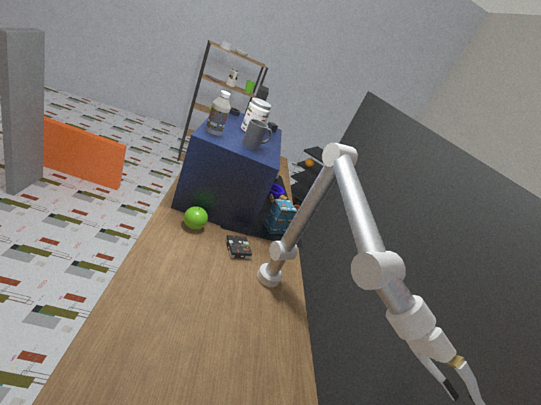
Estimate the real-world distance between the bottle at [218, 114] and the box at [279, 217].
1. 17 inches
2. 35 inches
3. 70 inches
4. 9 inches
1
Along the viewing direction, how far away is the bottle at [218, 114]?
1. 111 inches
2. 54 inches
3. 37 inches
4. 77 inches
3
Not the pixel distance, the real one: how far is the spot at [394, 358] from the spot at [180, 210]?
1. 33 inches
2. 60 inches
1
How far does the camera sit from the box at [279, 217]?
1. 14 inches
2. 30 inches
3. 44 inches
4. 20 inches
3
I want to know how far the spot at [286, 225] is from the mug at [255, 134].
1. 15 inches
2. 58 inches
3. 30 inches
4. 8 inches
1
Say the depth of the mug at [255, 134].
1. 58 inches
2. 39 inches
2
